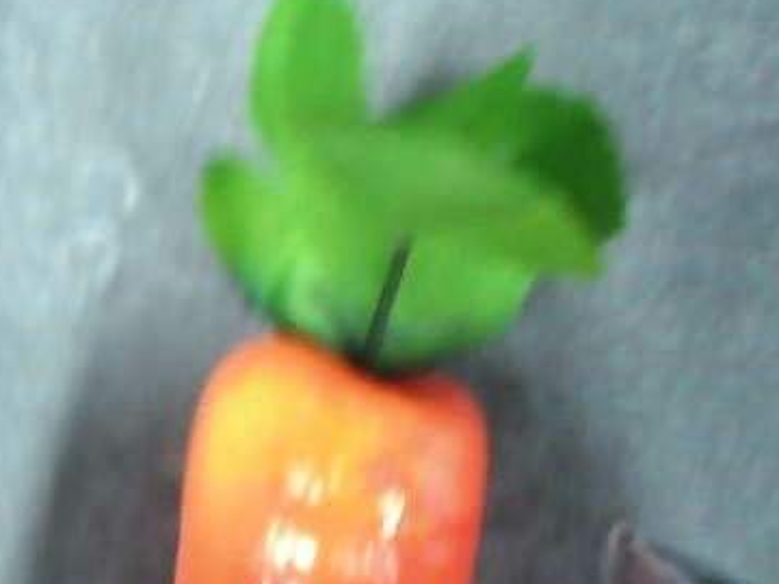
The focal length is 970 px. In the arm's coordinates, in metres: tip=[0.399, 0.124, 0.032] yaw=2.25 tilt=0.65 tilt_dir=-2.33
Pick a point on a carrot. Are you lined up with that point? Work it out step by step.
Carrot: at (327, 565)
Spot straight below the gripper: (278, 552)
Offset right in the image ≈ 0.008 m
Offset up in the image ≈ -0.003 m
Image right, in the arm's axes = (cos(yaw), sin(yaw)) = (cos(2.25), sin(2.25)) = (-0.628, 0.778)
Image up, in the arm's axes = (-sin(yaw), cos(yaw)) = (-0.778, -0.628)
Move = offset right * image right + offset up * image up = 0.008 * (-0.628, 0.778) + (-0.003) * (-0.778, -0.628) = (-0.003, 0.008) m
New position = tip + move = (0.399, 0.124) + (-0.003, 0.008) = (0.396, 0.132) m
Length of the move = sqrt((-0.003)^2 + 0.008^2) = 0.009 m
Lined up (within 0.02 m)? 0.009 < 0.02, so yes
